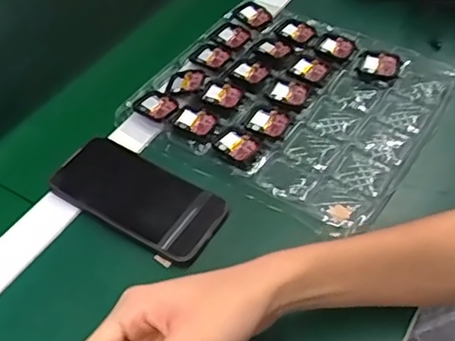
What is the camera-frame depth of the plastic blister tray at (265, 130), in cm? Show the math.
Edges: (147, 80), (395, 191)
True size across the line of sight ≈ 29.1 cm
Apparent size = √((395 − 147)² + (191 − 80)²) = 272 px
Focal length ≈ 570 px
Distance = focal length × true size ÷ apparent size = 570 × 29.1 ÷ 272 = 61.0 cm
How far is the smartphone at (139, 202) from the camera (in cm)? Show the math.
Edges: (72, 155), (210, 240)
True size across the line of sight ≈ 15.1 cm
Apparent size = √((210 − 72)² + (240 − 155)²) = 162 px
Distance = focal length × true size ÷ apparent size = 570 × 15.1 ÷ 162 = 53.1 cm
